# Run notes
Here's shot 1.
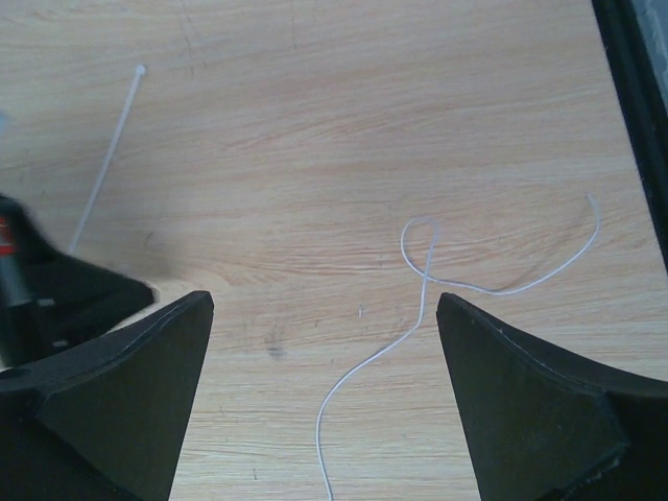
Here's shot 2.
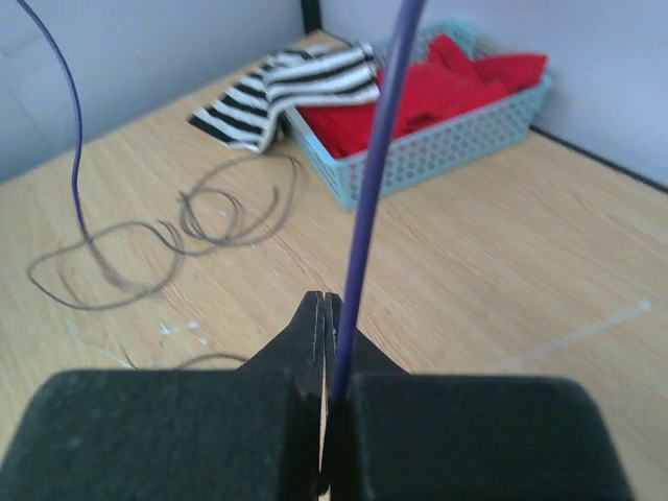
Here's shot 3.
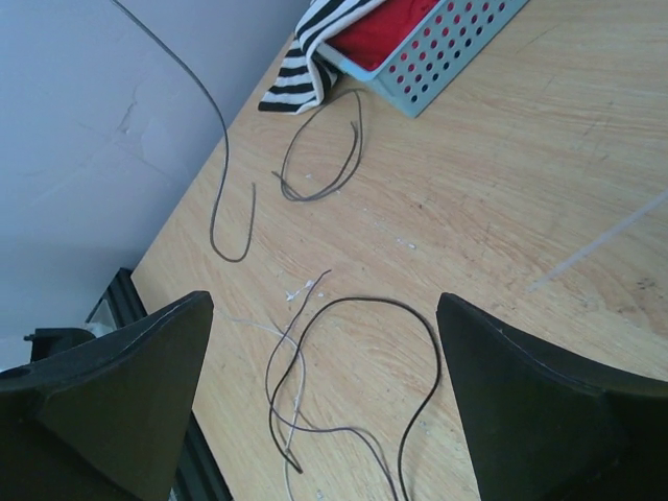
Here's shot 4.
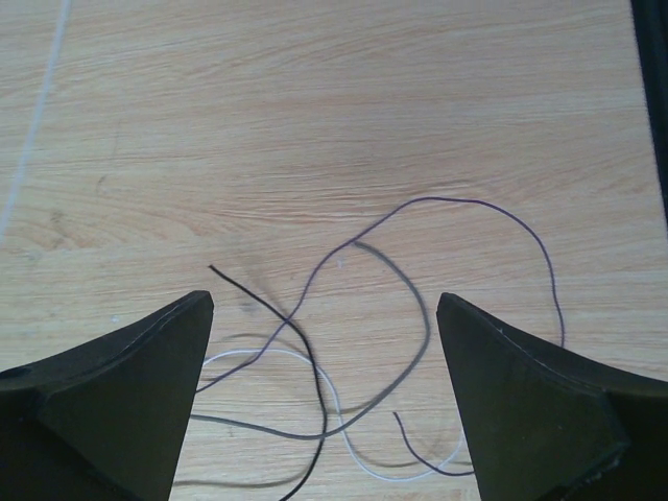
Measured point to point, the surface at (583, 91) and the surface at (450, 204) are 12.9cm apart.
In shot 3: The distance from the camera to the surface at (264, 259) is 51.4cm.
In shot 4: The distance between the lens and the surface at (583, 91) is 29.7cm.
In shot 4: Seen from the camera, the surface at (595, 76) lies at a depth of 29.7cm.
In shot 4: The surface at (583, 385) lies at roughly 6.7cm from the camera.
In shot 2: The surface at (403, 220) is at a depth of 47.7cm.
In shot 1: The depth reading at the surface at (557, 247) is 32.1cm.
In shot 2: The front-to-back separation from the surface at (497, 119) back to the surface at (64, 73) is 12.6cm.
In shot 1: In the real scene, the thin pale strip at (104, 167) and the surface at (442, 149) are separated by 30.5cm, point to point.
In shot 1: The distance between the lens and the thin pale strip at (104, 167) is 36.9cm.
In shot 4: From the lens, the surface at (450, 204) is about 29.8cm away.
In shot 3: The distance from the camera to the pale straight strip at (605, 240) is 28.2cm.
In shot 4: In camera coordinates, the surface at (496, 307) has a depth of 29.1cm.
